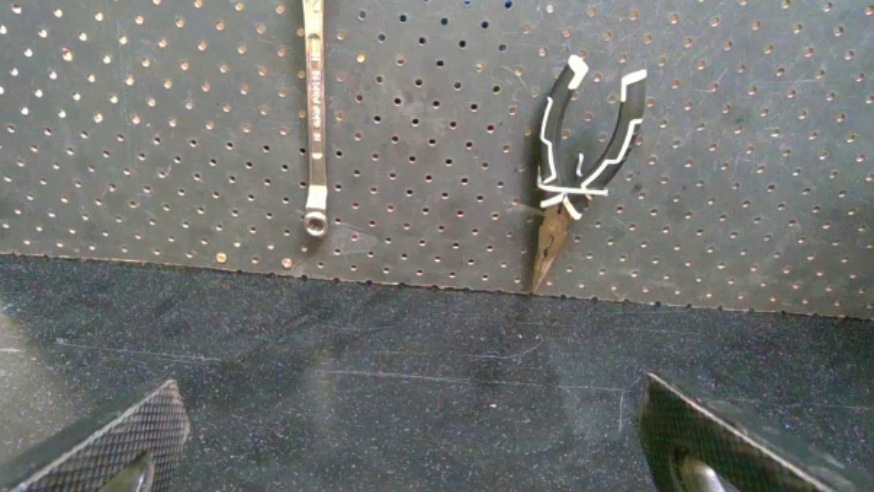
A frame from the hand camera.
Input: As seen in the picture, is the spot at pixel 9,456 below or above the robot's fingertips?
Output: In the picture, the spot at pixel 9,456 is below the robot's fingertips.
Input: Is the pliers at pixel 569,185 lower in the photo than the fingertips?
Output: No.
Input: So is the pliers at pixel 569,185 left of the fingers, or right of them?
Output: Right for the pliers at pixel 569,185.
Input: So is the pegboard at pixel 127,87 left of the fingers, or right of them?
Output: Left for the pegboard at pixel 127,87.
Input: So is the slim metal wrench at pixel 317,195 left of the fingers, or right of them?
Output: Left for the slim metal wrench at pixel 317,195.
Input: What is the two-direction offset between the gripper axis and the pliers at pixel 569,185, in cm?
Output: The in-plane displacement from the gripper axis to the pliers at pixel 569,185 amounts to 10.4 centimeters to the right and 4.4 centimeters down.
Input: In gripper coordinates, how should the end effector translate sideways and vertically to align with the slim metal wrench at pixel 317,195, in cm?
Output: Move 7.4 centimeters to the left and 5.2 centimeters down.
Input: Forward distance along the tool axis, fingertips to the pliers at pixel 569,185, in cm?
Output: 24.6 centimeters ahead.
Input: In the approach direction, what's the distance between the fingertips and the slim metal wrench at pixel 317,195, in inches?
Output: About 9.3 inches, forward only.
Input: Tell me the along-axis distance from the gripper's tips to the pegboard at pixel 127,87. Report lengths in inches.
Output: 9.7 inches more.
